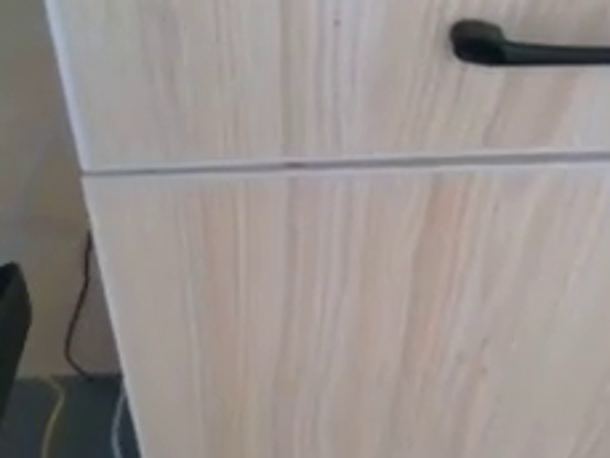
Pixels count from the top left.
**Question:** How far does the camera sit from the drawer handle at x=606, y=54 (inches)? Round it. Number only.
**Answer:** 15

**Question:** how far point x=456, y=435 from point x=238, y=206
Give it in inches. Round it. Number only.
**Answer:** 12

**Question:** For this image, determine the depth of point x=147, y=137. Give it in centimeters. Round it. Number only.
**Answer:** 39

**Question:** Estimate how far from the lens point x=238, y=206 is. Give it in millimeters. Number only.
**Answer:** 427

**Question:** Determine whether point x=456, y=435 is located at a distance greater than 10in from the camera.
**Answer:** Yes.

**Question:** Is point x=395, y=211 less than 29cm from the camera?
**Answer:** No.

